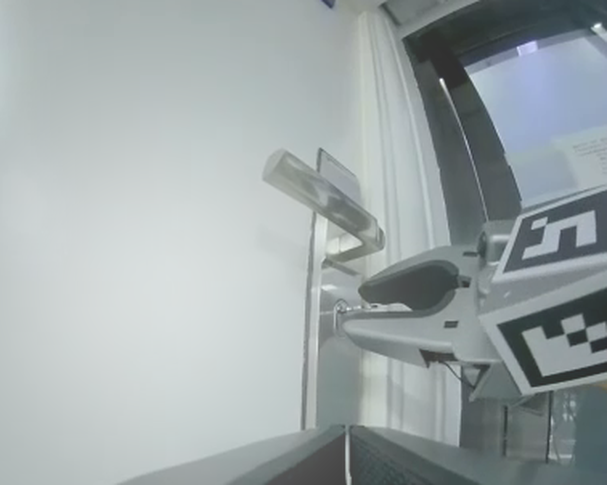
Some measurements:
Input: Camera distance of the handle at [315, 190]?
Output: around 174 mm
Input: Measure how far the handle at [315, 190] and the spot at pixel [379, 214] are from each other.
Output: around 164 mm
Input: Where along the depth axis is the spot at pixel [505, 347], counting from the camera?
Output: around 77 mm
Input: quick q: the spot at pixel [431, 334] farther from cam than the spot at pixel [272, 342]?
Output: no
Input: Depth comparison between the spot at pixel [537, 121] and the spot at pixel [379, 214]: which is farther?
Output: the spot at pixel [537, 121]
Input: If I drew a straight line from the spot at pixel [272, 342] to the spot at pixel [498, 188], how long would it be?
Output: around 730 mm
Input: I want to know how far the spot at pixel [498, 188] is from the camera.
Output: around 568 mm
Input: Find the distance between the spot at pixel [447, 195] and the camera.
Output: around 582 mm
